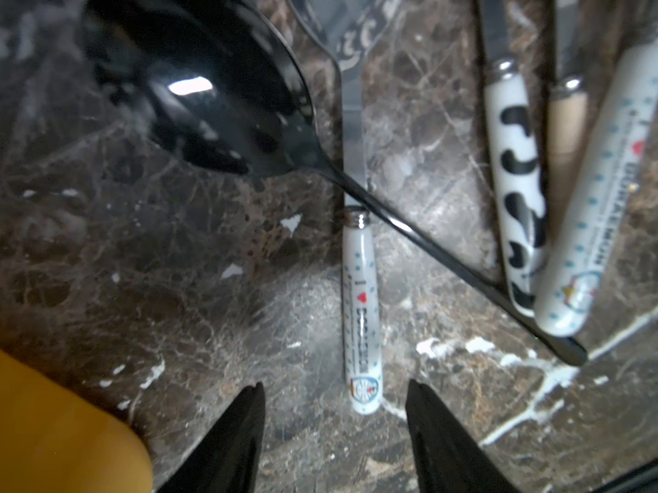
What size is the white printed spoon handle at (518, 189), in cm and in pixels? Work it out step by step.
Actual span ≈ 7.3 cm
Endpoints: (504, 78), (533, 302)
Span in the image = √((533 − 504)² + (302 − 78)²) = 226 px
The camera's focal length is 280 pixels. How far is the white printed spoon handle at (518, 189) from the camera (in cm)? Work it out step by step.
Distance from the camera = focal length × actual span ÷ span in the image = 280 × 7.3 ÷ 226 = 9.0 cm
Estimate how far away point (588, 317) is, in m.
0.127
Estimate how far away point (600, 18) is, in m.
0.084
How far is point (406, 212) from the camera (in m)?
0.101
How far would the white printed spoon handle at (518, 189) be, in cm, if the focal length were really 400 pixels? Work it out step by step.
Distance from the camera = focal length × actual span ÷ span in the image = 400 × 7.3 ÷ 226 = 12.9 cm
